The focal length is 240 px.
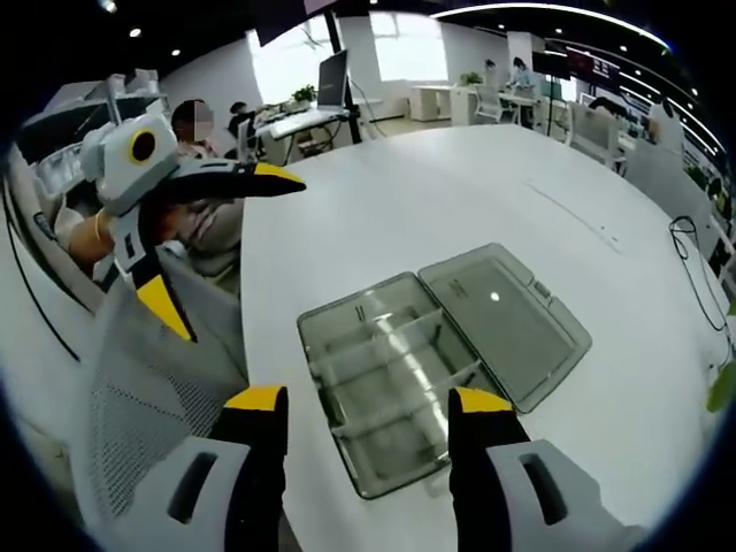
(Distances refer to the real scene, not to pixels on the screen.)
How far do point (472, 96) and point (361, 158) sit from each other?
339.8 centimetres

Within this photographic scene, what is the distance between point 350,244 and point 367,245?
0.084 feet

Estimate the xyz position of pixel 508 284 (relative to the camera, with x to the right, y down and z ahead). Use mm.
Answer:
(142, 3, 218)

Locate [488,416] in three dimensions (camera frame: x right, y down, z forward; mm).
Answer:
(46, 52, 75)

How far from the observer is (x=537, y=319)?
18.6 cm

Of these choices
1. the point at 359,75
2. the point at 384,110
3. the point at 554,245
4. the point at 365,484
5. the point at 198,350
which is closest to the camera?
the point at 365,484

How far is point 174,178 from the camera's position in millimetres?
146

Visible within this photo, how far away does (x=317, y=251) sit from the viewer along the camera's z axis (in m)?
0.341

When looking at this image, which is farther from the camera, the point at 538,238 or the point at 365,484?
the point at 538,238

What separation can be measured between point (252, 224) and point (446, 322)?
0.412m

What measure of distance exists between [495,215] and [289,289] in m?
0.326

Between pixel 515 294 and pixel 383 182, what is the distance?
35.3 centimetres

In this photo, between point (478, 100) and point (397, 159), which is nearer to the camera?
point (397, 159)

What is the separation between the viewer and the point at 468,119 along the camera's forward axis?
9.148 feet

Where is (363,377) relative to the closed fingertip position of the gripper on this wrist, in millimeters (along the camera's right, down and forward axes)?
(-8, 24, 82)

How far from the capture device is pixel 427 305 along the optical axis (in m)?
0.219

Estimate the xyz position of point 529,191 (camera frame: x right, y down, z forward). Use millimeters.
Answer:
(322, -181, 385)

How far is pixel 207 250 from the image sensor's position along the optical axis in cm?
96.0

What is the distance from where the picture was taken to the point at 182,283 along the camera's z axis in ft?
0.738

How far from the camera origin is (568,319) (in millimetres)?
174

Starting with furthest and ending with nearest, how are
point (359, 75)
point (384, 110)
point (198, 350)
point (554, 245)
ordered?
1. point (384, 110)
2. point (359, 75)
3. point (554, 245)
4. point (198, 350)

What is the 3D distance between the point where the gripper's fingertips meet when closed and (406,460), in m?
0.086

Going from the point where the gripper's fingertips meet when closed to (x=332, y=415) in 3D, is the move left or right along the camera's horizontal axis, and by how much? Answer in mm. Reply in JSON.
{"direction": "left", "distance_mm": 30}

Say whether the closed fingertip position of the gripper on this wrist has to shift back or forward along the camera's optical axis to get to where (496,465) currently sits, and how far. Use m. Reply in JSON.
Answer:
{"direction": "back", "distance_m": 0.078}

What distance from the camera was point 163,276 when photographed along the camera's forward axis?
0.099 m

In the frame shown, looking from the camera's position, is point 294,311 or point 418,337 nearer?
point 418,337

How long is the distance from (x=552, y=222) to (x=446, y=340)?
0.305 m
